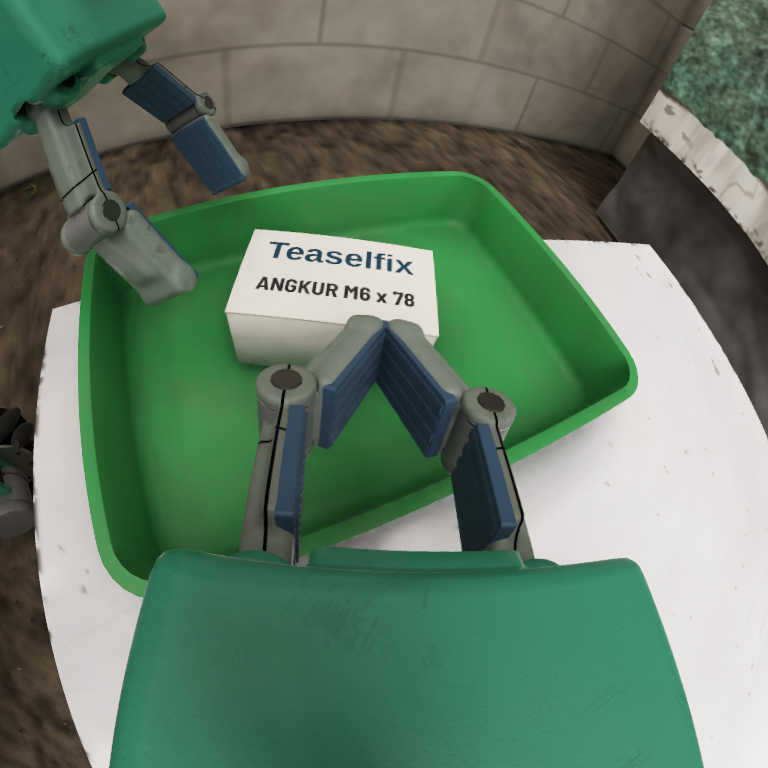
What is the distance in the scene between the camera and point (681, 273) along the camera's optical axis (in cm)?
57.7

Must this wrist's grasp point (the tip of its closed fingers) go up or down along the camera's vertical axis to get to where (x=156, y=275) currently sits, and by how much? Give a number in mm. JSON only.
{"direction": "up", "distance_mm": 31}

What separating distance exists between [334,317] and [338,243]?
0.052 m

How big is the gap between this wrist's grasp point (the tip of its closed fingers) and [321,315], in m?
0.059

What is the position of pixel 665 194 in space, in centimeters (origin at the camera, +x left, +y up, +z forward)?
(-57.4, 38.6, 58.0)

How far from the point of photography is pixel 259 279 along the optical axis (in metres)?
0.178

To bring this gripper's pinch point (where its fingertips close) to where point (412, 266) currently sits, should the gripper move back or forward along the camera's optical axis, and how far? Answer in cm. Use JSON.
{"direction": "forward", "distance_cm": 7.2}

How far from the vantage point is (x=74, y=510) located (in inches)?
5.89

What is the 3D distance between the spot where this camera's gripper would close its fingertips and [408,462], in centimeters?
8.5

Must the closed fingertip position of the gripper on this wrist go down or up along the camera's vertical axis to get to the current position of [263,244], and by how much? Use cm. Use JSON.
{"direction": "up", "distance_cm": 6.6}

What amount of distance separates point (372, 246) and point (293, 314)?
63mm

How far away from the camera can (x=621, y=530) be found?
0.197 metres

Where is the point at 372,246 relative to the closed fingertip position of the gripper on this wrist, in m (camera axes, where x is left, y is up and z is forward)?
(0.005, 0.067, 0.075)

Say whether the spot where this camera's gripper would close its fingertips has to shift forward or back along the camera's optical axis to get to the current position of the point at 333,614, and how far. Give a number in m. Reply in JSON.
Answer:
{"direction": "back", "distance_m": 0.089}

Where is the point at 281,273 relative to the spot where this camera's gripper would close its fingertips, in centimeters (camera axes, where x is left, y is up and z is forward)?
(4.9, 4.7, 5.5)

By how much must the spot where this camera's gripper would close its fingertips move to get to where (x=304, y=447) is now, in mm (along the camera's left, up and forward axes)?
(15, -21, -48)

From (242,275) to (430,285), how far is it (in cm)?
9.5

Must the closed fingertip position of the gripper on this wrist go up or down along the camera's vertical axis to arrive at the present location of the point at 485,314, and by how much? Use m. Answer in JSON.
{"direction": "up", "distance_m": 0.040}

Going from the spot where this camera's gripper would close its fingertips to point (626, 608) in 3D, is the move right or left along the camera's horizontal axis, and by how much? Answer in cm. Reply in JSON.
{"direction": "right", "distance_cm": 3.5}

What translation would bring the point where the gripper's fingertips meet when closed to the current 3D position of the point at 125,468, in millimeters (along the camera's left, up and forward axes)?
(118, -47, 22)
